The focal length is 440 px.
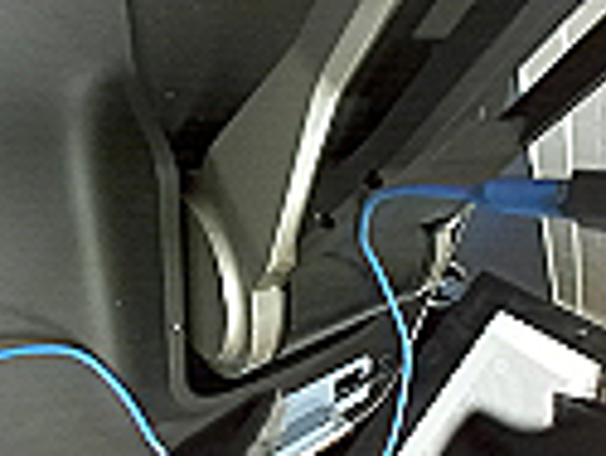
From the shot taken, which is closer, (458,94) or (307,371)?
(458,94)

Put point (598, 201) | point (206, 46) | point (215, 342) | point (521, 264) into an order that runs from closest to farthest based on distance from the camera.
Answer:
point (598, 201) → point (215, 342) → point (206, 46) → point (521, 264)

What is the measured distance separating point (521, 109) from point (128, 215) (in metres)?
0.211

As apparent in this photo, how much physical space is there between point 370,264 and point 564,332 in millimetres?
783

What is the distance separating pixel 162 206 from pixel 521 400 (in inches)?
33.20

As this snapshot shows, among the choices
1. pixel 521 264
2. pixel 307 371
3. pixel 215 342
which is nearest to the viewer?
pixel 215 342

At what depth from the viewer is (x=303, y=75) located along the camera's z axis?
184 mm

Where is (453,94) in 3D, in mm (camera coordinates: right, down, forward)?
(50, -44, 142)

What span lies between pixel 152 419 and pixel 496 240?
1249 millimetres

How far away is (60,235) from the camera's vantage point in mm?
242

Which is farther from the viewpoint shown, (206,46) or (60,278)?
(206,46)

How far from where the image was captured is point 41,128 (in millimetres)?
227

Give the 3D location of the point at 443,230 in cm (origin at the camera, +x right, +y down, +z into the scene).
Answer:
(9.9, 0.2, 30.1)

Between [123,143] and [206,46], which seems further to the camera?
[206,46]

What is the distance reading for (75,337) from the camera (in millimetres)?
257

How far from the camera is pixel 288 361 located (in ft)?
1.120

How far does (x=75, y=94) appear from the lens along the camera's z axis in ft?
0.761

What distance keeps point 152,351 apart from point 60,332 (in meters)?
0.051

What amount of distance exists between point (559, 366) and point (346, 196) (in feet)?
2.789

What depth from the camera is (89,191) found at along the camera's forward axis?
244 millimetres

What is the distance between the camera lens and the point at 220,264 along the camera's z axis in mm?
222

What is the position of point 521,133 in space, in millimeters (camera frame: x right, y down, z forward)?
(108, -47, 211)

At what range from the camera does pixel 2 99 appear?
0.216 meters
